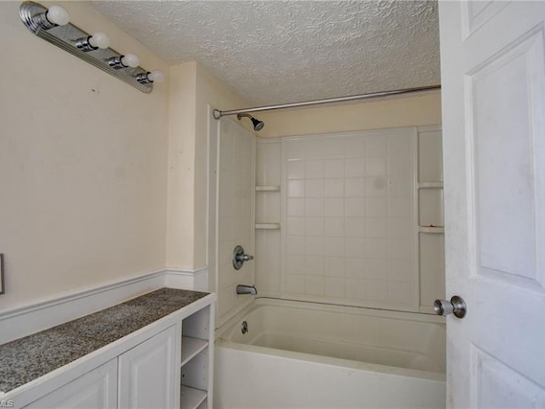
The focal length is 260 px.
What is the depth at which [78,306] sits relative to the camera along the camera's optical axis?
1.09 metres

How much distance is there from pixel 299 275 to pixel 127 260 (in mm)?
1434

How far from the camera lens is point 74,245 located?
1.09m

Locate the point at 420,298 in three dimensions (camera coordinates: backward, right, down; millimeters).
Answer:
(-1999, 1149, 730)

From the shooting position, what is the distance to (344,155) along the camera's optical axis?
2235mm

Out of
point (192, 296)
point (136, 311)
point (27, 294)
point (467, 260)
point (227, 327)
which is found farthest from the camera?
point (227, 327)

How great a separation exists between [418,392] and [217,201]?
1.51 metres

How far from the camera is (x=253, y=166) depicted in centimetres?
236

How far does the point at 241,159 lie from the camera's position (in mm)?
2148

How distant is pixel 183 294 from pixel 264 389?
710 millimetres

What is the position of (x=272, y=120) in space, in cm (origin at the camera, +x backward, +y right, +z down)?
(-248, 0, -80)

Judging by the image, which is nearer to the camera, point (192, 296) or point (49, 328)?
point (49, 328)

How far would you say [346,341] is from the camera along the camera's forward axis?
6.85ft

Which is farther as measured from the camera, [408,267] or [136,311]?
[408,267]

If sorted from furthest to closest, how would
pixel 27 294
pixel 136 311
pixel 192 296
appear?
pixel 192 296
pixel 136 311
pixel 27 294

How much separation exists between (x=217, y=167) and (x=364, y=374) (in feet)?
4.83

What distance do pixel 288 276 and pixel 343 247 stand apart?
56 cm

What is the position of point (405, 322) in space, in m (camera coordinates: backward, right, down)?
(-1.97, 1.02, 0.90)

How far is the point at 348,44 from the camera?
1391mm

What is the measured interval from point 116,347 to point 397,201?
2017 mm

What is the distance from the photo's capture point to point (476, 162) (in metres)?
0.70

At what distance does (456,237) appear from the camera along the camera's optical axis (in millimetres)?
772

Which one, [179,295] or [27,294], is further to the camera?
[179,295]
